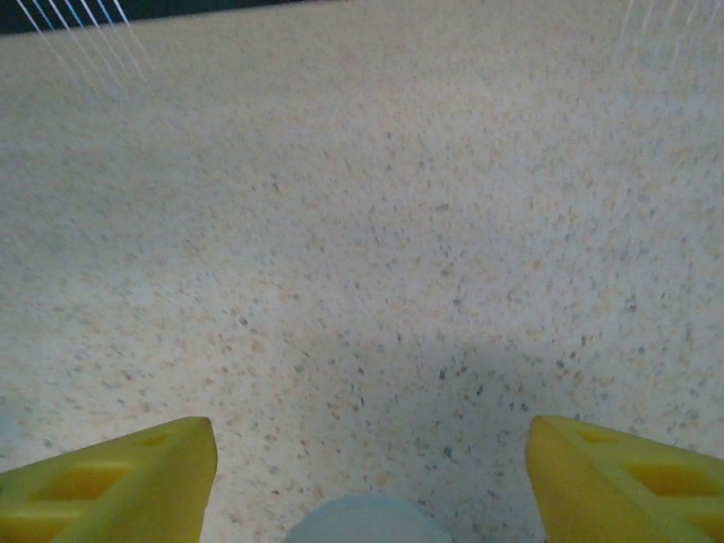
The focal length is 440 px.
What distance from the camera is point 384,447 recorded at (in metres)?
0.17

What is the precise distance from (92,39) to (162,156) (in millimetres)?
260

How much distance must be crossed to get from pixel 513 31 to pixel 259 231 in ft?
0.85

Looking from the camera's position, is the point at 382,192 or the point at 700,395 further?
the point at 382,192

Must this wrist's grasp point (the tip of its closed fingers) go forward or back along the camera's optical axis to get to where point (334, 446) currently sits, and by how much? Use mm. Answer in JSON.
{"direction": "forward", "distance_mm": 81}

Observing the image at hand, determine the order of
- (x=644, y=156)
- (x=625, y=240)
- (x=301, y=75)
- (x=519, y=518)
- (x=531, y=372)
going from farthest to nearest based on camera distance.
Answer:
(x=301, y=75) > (x=644, y=156) > (x=625, y=240) > (x=531, y=372) > (x=519, y=518)

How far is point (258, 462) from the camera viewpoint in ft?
0.57

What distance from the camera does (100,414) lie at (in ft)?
0.65

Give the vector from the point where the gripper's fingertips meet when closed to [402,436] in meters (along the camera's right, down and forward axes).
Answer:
(0.014, 0.028, 0.080)

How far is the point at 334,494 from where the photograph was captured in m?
0.16

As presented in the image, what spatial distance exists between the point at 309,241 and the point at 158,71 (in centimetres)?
26.8

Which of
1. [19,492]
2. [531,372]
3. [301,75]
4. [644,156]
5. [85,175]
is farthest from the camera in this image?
[301,75]

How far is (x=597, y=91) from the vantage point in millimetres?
283

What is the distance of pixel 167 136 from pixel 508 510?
32.0 centimetres

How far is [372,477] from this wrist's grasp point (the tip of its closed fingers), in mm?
83

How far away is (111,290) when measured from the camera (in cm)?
24.2

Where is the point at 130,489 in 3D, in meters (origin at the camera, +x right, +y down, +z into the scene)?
(-0.034, 0.031, 0.063)

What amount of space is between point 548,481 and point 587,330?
120 mm

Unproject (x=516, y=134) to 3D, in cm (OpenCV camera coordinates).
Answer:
(9.3, -8.7, 26.9)

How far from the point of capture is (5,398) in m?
0.21

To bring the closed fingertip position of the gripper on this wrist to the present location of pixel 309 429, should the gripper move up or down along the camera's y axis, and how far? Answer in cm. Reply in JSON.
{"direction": "down", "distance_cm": 2.8}

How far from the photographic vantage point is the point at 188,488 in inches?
3.20

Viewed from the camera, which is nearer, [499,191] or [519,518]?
[519,518]

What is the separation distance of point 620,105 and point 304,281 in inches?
8.76

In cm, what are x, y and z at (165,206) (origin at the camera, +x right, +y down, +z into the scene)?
(-12.5, -4.4, 27.8)

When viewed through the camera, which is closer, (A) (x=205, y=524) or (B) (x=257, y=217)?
(A) (x=205, y=524)

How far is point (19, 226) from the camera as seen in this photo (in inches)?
11.30
